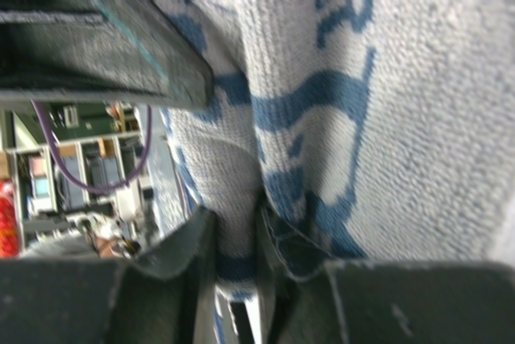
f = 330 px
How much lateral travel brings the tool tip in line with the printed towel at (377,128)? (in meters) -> right: 0.034 metres
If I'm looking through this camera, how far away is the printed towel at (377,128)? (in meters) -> around 0.079 metres
